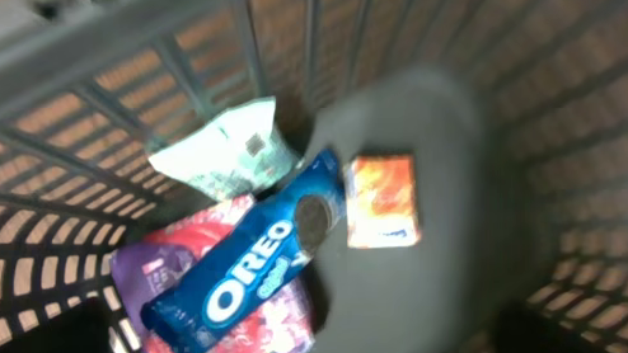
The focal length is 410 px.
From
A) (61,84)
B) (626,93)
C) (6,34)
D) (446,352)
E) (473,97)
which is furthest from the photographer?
(473,97)

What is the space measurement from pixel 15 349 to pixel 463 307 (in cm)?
34.7

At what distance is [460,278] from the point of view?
360mm

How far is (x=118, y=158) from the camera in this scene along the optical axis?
0.751 ft

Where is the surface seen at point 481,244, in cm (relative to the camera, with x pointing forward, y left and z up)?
(36.5, -14.6, -6.0)

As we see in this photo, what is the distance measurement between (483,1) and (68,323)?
30.8cm

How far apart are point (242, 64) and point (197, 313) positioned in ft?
0.549

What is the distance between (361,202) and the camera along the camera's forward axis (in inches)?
13.78

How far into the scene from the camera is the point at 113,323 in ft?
1.022

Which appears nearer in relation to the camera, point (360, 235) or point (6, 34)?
point (6, 34)

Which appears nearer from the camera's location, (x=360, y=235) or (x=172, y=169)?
(x=172, y=169)

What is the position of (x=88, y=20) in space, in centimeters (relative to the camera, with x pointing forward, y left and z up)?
(13.3, 7.5, 5.2)

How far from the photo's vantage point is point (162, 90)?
192 mm

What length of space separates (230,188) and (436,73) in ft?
0.707

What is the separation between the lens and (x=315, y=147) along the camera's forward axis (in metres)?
0.371

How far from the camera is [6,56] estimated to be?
0.415ft

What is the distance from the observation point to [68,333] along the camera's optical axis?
0.256ft

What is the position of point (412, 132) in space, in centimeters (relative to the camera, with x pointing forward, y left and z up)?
(37.9, -8.9, 4.0)

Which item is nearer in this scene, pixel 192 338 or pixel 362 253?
pixel 192 338

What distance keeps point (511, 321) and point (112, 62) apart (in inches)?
6.15

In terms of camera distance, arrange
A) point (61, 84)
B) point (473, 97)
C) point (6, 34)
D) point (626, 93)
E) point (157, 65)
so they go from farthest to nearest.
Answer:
point (473, 97) → point (626, 93) → point (157, 65) → point (61, 84) → point (6, 34)

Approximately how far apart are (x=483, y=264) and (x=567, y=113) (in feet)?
0.463

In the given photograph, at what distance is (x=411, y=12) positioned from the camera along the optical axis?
0.274 meters
